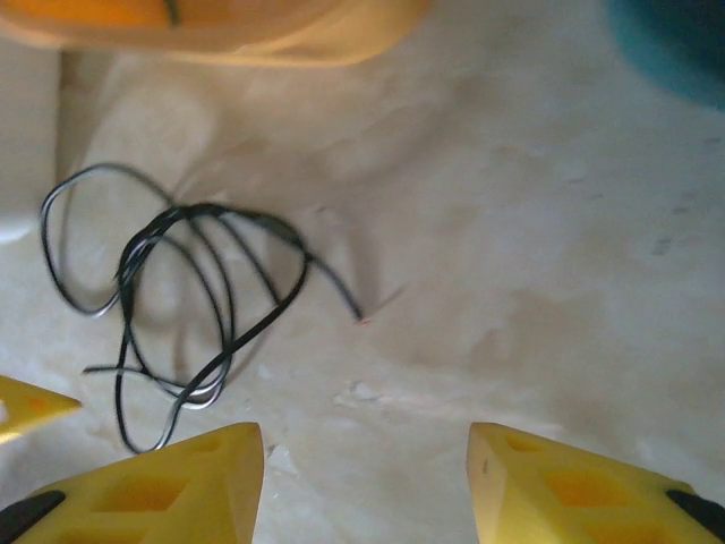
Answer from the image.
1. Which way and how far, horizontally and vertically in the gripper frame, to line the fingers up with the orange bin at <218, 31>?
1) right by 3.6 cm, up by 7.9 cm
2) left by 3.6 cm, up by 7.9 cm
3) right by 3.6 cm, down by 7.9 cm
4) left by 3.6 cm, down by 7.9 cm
2
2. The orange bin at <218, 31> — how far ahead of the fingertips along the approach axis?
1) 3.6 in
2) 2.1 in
2
